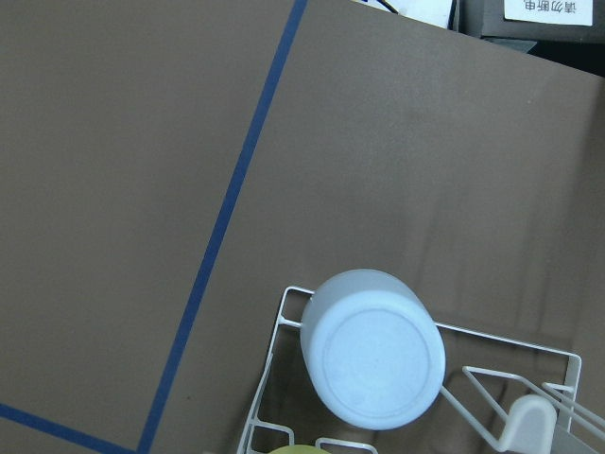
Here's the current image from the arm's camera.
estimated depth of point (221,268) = 34.7 cm
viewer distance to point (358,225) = 34.7 cm
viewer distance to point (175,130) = 35.4 cm
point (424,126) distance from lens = 35.2 cm
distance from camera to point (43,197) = 35.2 cm
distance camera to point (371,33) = 35.7 cm
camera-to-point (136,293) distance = 34.6 cm
